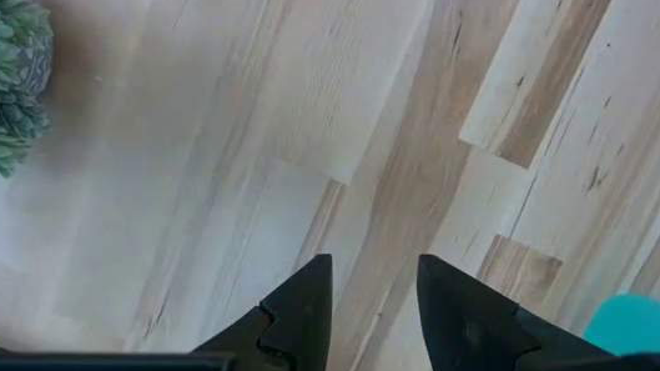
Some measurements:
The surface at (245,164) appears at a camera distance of 0.229 metres.
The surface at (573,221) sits 0.226 metres from the camera.
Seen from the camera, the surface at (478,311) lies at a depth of 0.072 metres.
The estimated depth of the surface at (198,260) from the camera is 0.237 metres.
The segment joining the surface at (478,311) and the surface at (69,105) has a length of 0.241 metres.
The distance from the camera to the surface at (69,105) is 0.229 metres.
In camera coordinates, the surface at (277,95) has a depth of 0.224 metres.
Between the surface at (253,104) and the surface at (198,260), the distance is 0.096 metres.
